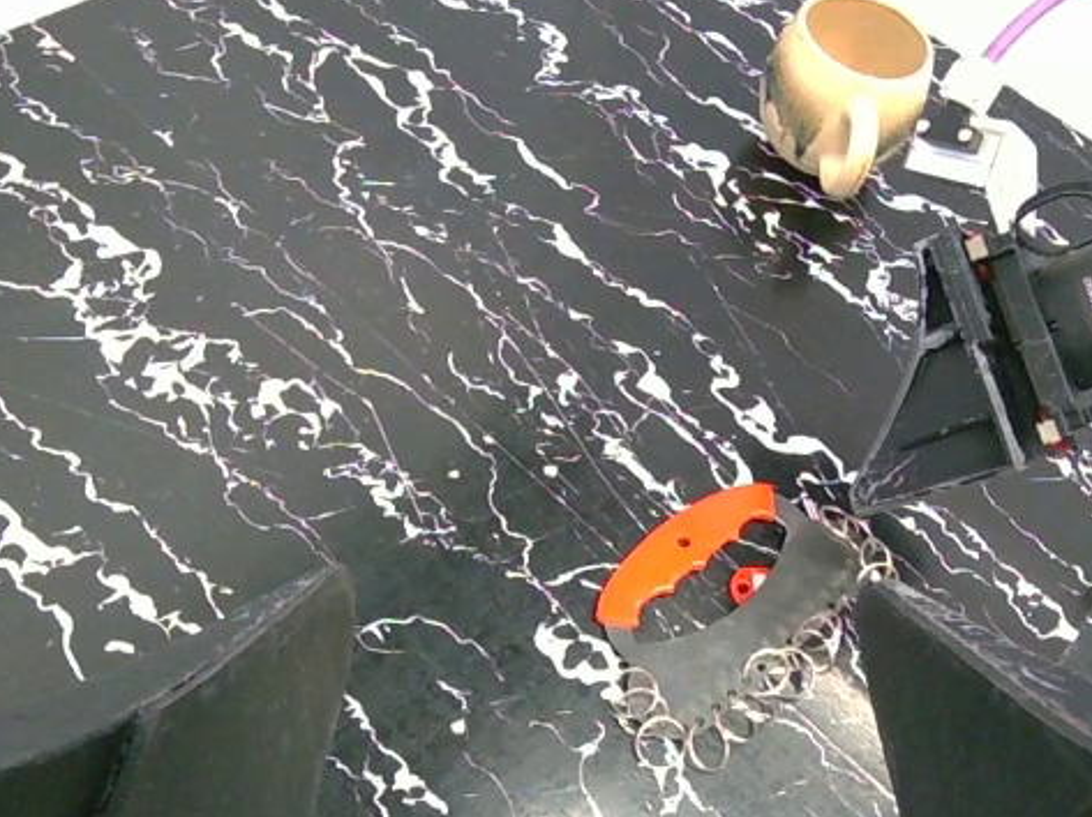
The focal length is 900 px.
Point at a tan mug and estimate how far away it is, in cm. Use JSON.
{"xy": [846, 81], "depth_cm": 52.0}
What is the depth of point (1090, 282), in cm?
35.1
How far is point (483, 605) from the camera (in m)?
0.421
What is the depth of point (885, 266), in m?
0.572
